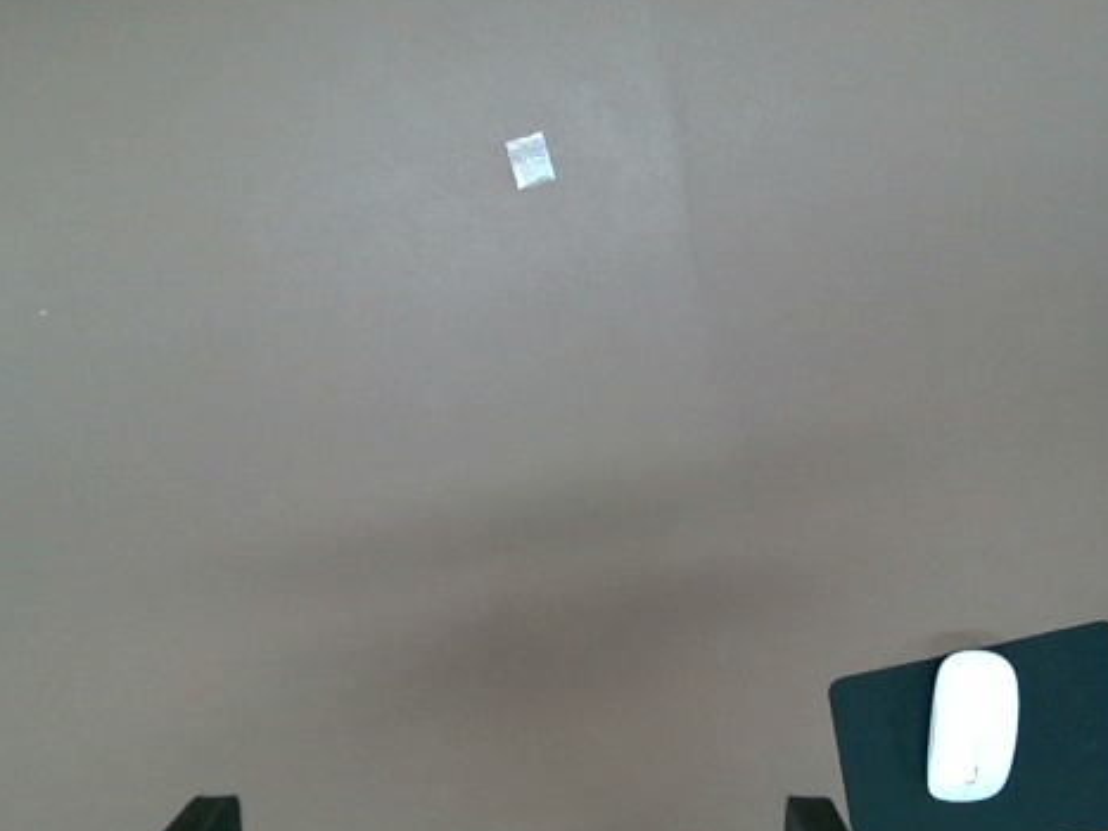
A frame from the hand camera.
To put a marker next to the white mouse at (973, 727) on the side nearest the small white scrap at (530, 150), should it go on the right or left of the white mouse at (973, 727) in the photo?
Left
If the image were flipped so that up becomes down, which side of the small white scrap at (530, 150) would the white mouse at (973, 727) be on, left or right?
Right
